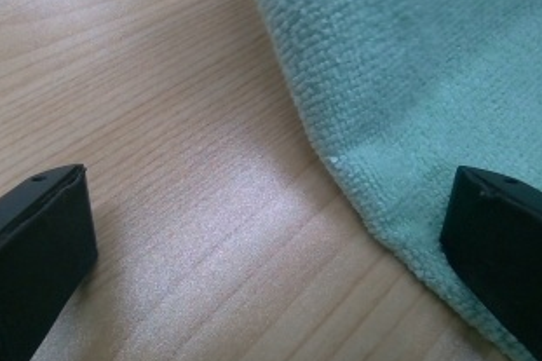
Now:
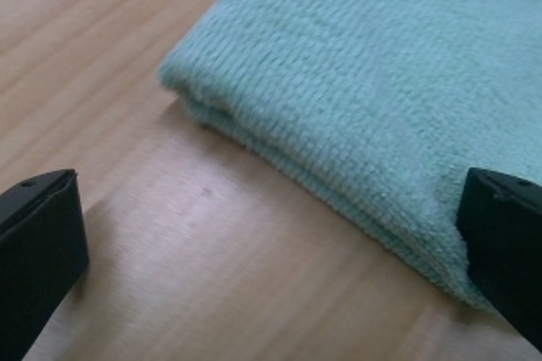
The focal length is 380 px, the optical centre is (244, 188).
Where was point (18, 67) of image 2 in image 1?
[237, 264]
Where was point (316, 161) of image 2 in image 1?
moved
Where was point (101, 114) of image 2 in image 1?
[342, 342]
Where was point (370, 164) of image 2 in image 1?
moved
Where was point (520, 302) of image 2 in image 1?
on the gripper
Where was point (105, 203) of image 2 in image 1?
moved
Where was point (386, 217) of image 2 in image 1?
moved
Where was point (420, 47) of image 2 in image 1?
out of view
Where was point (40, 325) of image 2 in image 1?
on the gripper
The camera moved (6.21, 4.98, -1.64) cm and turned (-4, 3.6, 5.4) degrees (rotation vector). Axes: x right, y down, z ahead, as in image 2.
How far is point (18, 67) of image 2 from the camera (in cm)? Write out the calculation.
In image 1: (237, 264)
Lens distortion: small
With the camera's turn undone = (237, 264) rotated by (4, -3.6, -5.4) degrees = (219, 238)
Parallax in x = 219 - 18 = 201 px
Pixels from centre = 219 - 244 = -25 px
Depth = (focal length * move right - pixels from centre * move ahead) / parallax = (380 * 6.21 - (-25) * (-1.64)) / 201 = (2359.8 - 41) / 201 = 2318.8 / 201 = 11.5 cm
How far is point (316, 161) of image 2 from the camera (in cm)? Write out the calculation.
In image 1: it moved, so can't triangulate
Depth ≈ 8.7 cm
